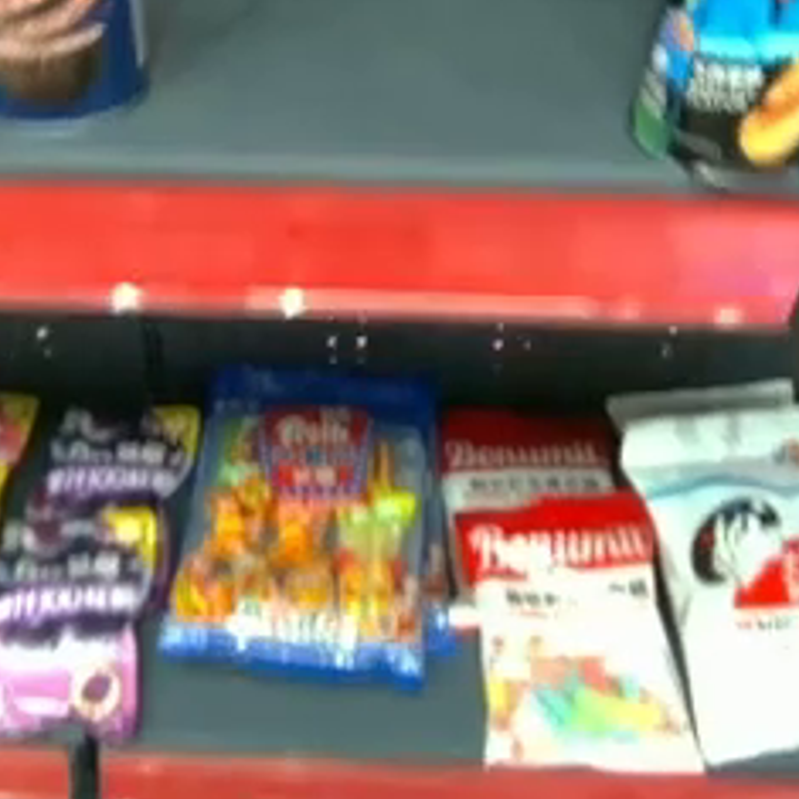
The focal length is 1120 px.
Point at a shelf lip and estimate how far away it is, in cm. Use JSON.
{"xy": [198, 249], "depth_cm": 36.8}
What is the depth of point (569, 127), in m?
0.379
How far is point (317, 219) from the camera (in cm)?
36.2
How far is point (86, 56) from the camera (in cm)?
37.3
